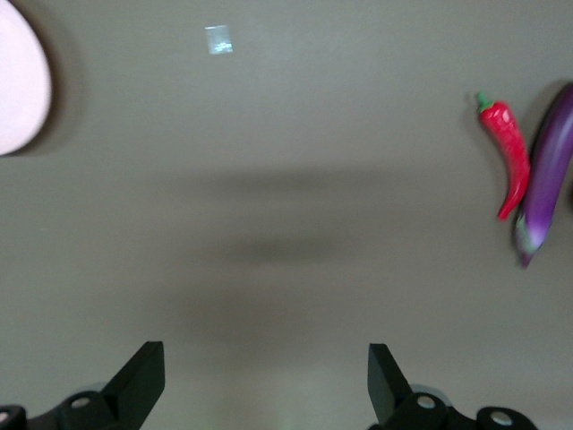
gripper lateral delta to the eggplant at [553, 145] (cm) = 32.8 to the right
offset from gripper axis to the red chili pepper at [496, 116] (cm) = 26.2 to the right; 16.5 up
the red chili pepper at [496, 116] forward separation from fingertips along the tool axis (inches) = 10.7
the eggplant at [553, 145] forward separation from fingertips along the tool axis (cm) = 26.3
